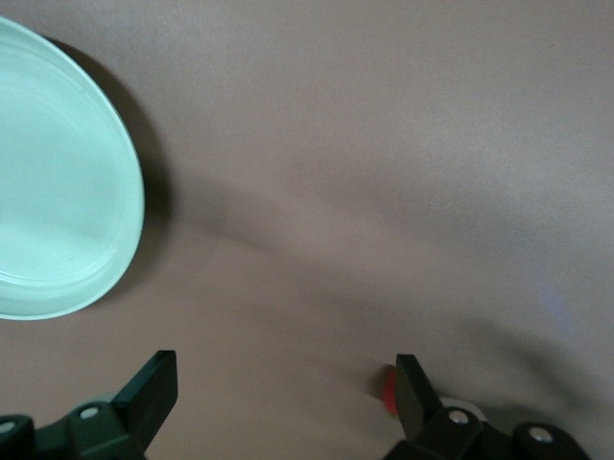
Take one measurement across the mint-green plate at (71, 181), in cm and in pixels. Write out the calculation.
True size ≈ 16.6 cm
Edge pixels: (71, 60), (71, 311)
Size in pixels = 311 - 60 = 251 px
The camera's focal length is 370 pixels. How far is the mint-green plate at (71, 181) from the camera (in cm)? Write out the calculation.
Depth = focal length × true size / size in pixels = 370 × 16.6 / 251 = 24.5 cm
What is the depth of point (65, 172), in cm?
25.3
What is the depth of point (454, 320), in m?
0.291
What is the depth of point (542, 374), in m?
0.306
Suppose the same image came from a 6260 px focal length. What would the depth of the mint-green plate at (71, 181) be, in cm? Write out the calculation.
Depth = focal length × true size / size in pixels = 6260 × 16.6 / 251 = 414.0 cm
